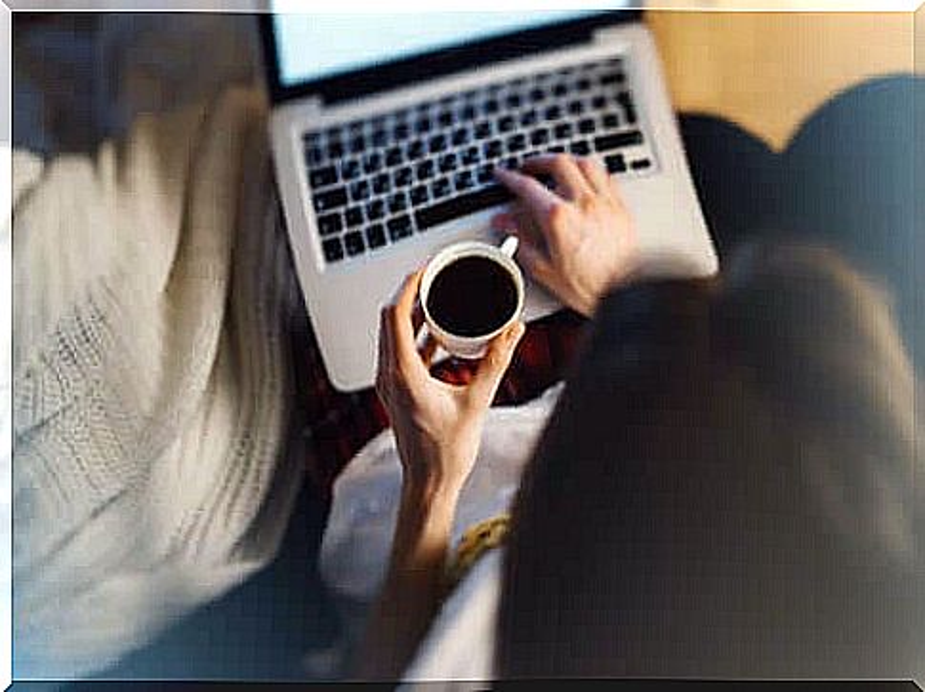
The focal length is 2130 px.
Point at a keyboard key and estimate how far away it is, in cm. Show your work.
Location: (460, 206)
Opposite edges: (416, 220), (510, 193)
Size in pixels = sqrt((510 - 416)^2 + (220 - 193)^2) = 98 px
Physical size ≈ 7.5 cm
Depth = focal length * physical size / size in pixels = 2130 * 7.5 / 98 = 163.0 cm
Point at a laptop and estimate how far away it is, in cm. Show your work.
Location: (445, 142)
Opposite edges: (277, 180), (670, 107)
Size in pixels = sqrt((670 - 277)^2 + (180 - 107)^2) = 400 px
Physical size ≈ 31.2 cm
Depth = focal length * physical size / size in pixels = 2130 * 31.2 / 400 = 166.1 cm
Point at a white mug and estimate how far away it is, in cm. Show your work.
Location: (472, 252)
Opposite edges: (451, 353), (489, 244)
Size in pixels = sqrt((489 - 451)^2 + (353 - 244)^2) = 115 px
Physical size ≈ 8.8 cm
Depth = focal length * physical size / size in pixels = 2130 * 8.8 / 115 = 163.0 cm
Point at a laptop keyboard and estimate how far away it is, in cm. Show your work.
Location: (464, 151)
Opposite edges: (315, 201), (632, 98)
Size in pixels = sqrt((632 - 315)^2 + (201 - 98)^2) = 333 px
Physical size ≈ 26.0 cm
Depth = focal length * physical size / size in pixels = 2130 * 26.0 / 333 = 166.3 cm
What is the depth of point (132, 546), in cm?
163.3
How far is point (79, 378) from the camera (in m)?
1.644
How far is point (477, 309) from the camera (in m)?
1.624
